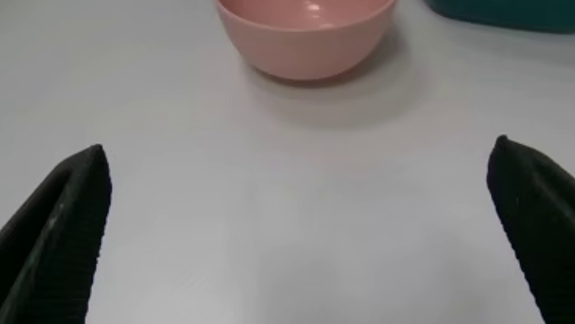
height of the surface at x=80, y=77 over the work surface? 0.0 in
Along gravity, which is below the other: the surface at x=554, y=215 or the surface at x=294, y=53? the surface at x=294, y=53
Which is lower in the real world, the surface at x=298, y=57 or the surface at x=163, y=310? the surface at x=163, y=310
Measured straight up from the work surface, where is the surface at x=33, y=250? 7.5 in
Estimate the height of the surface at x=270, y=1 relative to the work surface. 1.2 in
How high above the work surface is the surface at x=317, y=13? 0.7 in
